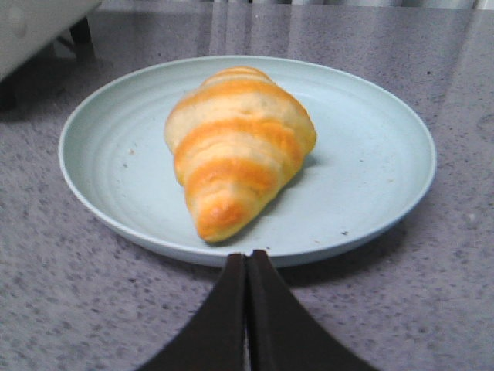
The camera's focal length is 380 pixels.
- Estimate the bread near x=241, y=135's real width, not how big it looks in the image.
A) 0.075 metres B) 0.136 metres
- A)
